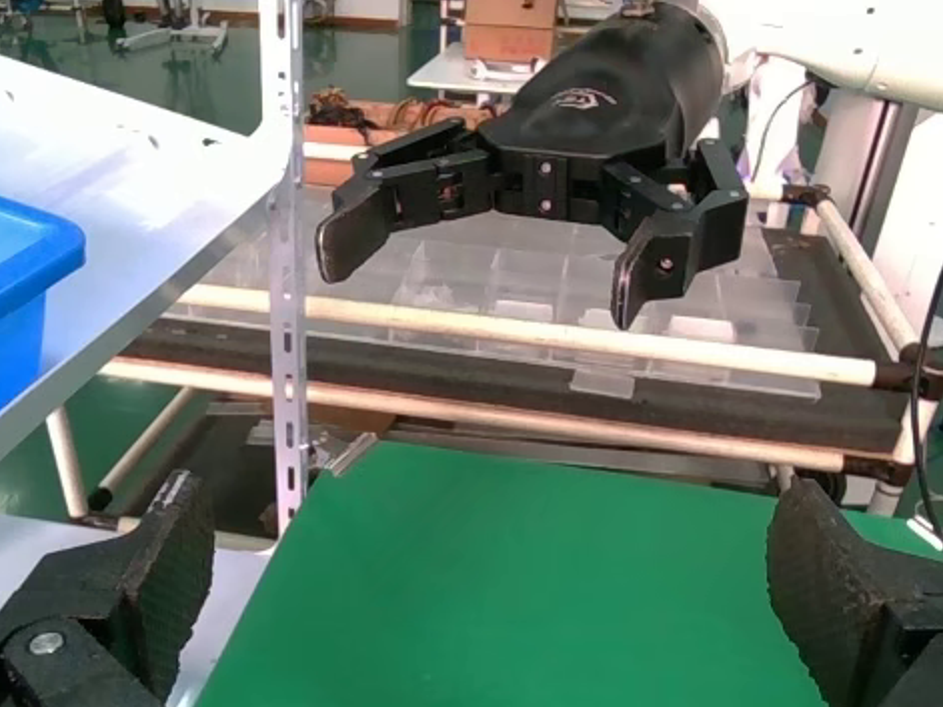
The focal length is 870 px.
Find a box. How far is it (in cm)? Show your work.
Position in the image: (507, 15)
Endpoints: (465, 26), (555, 26)
Apparent size = 555 - 465 = 90 px
Physical size ≈ 34.1 cm
Distance from the camera = focal length × physical size / apparent size = 870 × 34.1 / 90 = 329.6 cm
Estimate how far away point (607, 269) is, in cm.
117.6
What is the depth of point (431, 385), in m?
1.017
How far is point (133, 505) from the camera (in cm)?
139.5
